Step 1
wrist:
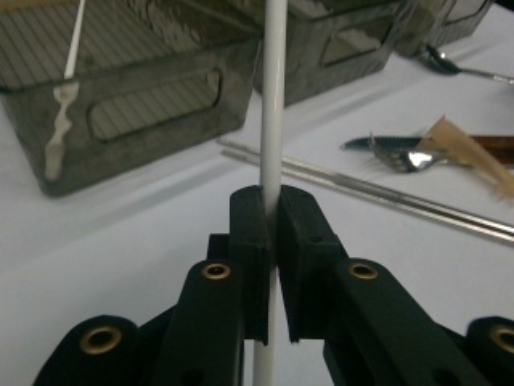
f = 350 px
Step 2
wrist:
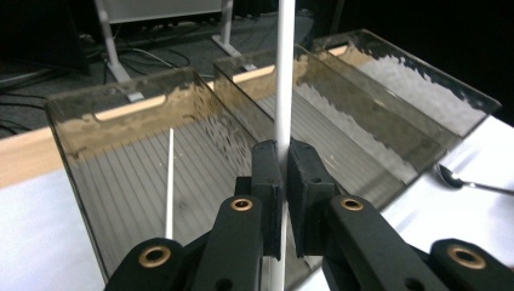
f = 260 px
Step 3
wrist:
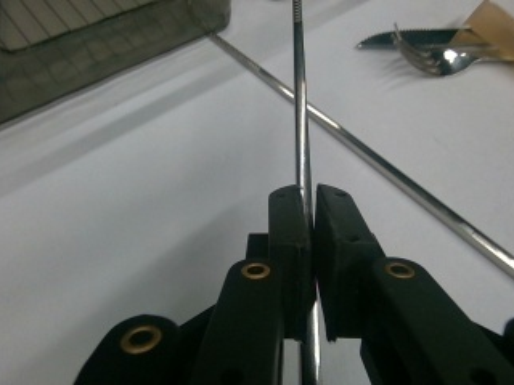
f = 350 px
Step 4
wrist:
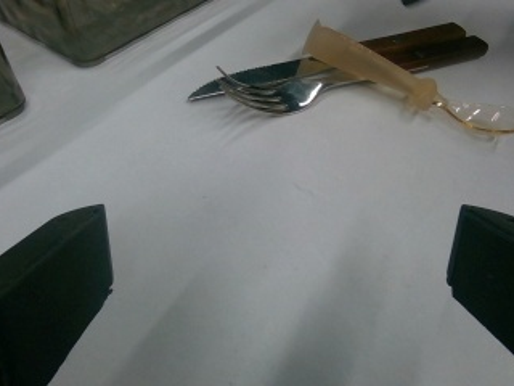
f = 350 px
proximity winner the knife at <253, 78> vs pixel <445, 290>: pixel <445, 290>
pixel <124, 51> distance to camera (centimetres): 20.4
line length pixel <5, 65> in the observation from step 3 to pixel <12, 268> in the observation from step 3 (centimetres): 8.0
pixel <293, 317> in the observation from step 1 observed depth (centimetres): 8.1
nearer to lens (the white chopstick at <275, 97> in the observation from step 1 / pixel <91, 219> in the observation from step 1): white chopstick at <275, 97> in the observation from step 1
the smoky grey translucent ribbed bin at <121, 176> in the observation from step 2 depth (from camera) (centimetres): 28.7
